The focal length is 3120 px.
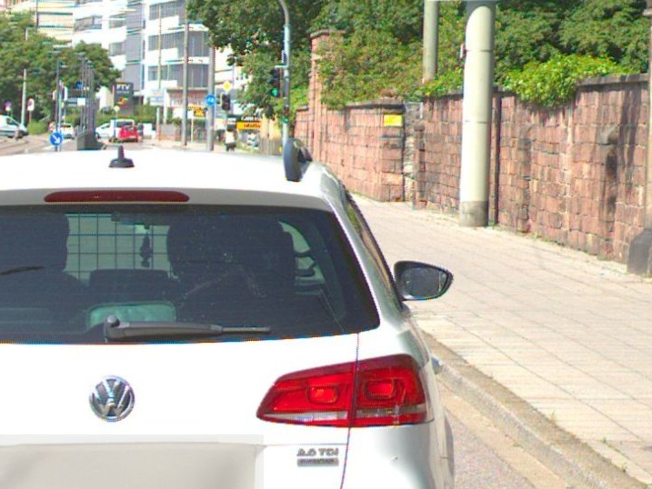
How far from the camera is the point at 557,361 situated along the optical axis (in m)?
18.8

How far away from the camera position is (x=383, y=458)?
711cm

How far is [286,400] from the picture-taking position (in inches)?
293

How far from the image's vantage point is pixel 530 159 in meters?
40.7

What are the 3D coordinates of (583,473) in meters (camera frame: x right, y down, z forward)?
(1.10, 0.97, 13.27)

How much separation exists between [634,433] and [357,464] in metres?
7.73

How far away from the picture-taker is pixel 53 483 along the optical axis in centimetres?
714

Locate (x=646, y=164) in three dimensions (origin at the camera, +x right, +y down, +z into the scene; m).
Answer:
(3.34, -0.82, 32.43)

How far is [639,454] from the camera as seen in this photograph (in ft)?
44.9

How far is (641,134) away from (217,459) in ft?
83.0

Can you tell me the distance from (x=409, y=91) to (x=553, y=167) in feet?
66.4

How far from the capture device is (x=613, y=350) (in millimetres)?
18889

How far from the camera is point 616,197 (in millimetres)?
33281

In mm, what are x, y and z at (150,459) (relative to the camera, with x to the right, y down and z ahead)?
(-394, 479, 7009)

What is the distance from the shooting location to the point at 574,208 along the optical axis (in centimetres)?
3667
